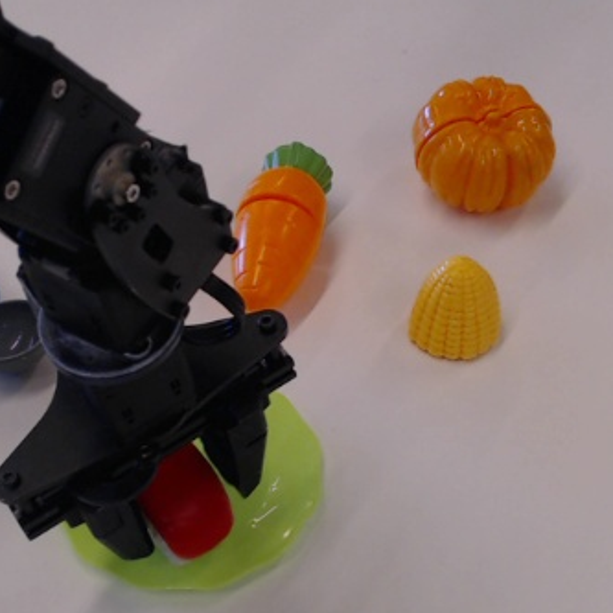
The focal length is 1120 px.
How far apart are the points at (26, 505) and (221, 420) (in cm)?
6.6
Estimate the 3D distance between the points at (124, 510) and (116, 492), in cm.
0.9
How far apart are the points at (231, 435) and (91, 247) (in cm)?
10.3
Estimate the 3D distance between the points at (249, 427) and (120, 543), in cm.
5.7
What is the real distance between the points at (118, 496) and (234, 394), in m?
0.048
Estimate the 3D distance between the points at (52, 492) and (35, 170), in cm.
15.1
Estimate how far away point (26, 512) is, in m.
0.343
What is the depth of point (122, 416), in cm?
32.1
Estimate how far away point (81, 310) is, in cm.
28.5
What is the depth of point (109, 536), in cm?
35.8
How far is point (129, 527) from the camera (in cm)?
36.1
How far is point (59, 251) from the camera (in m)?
0.276
